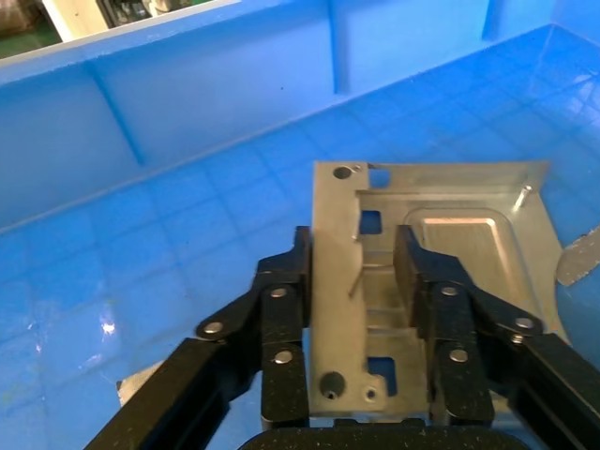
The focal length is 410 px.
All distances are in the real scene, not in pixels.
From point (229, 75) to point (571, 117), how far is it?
0.23m

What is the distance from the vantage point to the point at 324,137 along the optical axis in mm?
280

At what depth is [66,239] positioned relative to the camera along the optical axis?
24.4 cm

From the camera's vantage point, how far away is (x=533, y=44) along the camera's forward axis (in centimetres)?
33.2

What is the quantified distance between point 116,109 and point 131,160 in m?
0.04

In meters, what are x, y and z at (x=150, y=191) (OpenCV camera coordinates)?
(-0.093, -0.021, 0.262)

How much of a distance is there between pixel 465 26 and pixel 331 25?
0.12 meters

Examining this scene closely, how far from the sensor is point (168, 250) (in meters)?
0.23

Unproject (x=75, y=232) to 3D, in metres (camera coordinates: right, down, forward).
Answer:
(-0.131, 0.005, 0.246)

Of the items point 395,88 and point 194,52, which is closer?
point 194,52

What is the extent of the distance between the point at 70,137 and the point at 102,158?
21mm

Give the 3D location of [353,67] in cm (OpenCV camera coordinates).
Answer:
(3.8, -11.0, 28.5)

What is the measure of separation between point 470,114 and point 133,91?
0.22 metres

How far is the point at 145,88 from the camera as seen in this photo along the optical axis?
23.0 centimetres

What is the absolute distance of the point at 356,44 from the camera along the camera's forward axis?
27.2 cm

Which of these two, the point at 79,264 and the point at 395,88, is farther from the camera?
the point at 395,88

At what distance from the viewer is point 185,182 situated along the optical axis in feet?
0.87

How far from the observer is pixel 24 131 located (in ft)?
0.71

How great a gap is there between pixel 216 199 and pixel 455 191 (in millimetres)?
140

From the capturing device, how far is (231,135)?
0.28 m
